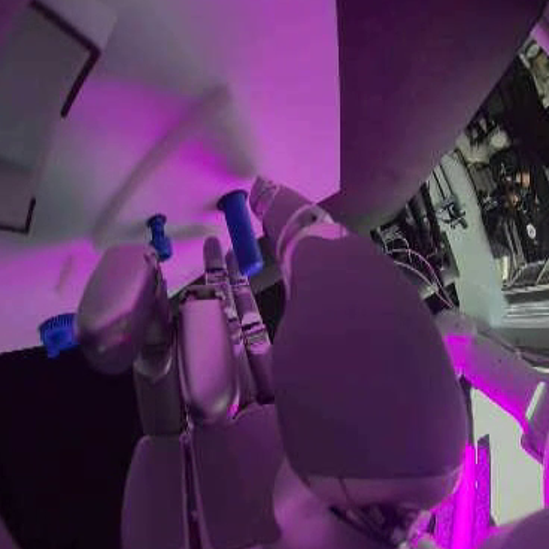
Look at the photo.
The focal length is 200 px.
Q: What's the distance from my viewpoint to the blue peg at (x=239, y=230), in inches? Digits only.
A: 4.9
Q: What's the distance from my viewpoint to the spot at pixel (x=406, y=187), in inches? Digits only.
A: 12.0
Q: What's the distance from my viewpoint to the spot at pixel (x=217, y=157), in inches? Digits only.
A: 3.9
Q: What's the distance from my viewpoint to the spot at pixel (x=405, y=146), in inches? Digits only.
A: 6.9
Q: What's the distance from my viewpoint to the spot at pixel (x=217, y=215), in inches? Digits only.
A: 5.8
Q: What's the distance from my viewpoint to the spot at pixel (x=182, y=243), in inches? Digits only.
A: 6.2
